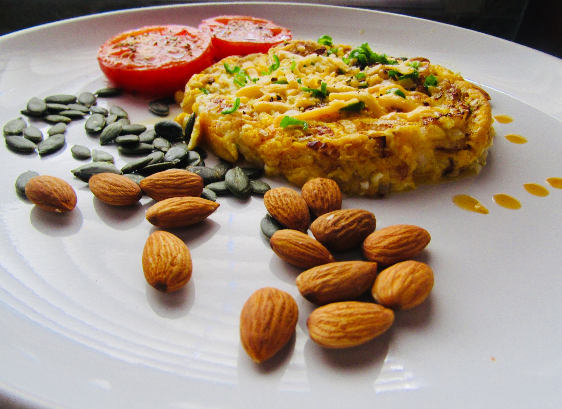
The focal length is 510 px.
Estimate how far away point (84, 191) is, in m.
0.178
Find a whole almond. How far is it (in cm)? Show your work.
Position in the image: (348, 323)
Edges: (308, 329), (393, 318)
Size in pixels = sqrt((393 - 308)^2 + (329 - 318)^2) = 86 px
Physical size: about 2.2 cm
Depth = focal length * physical size / size in pixels = 510 * 2.2 / 86 = 13.0 cm
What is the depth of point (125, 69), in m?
0.228
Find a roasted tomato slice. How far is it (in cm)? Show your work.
Position in the image: (155, 58)
Edges: (100, 66), (211, 51)
Size in pixels = sqrt((211 - 100)^2 + (66 - 51)^2) = 112 px
Physical size: about 5.2 cm
Depth = focal length * physical size / size in pixels = 510 * 5.2 / 112 = 23.7 cm
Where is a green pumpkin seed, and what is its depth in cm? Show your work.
Position in the image: (94, 170)
Edges: (72, 172), (120, 170)
Size in pixels = sqrt((120 - 72)^2 + (172 - 170)^2) = 48 px
Physical size: about 1.7 cm
Depth = focal length * physical size / size in pixels = 510 * 1.7 / 48 = 18.1 cm
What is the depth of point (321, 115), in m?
0.188
